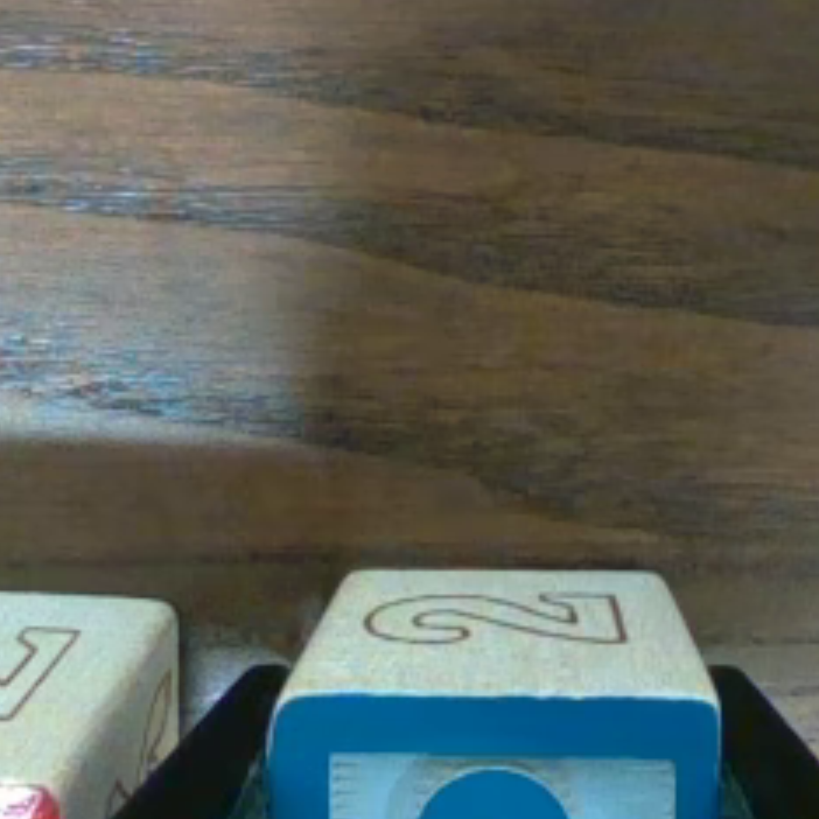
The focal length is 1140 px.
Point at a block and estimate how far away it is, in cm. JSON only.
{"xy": [498, 712], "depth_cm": 7.5}
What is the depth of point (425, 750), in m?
0.075
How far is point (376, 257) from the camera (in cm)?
9.9
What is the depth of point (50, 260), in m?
0.099
